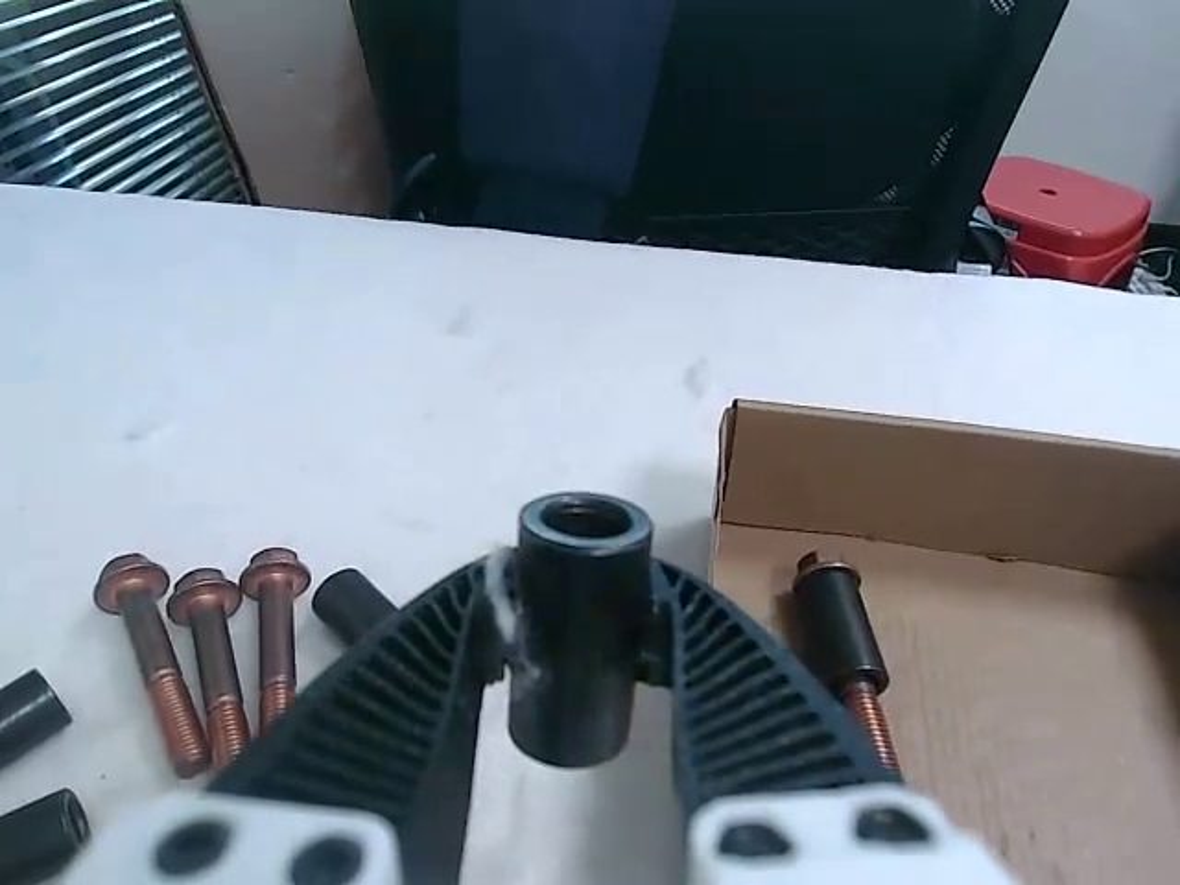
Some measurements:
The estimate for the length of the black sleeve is 4 cm.
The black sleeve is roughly 2 cm across.
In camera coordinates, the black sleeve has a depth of 12 cm.
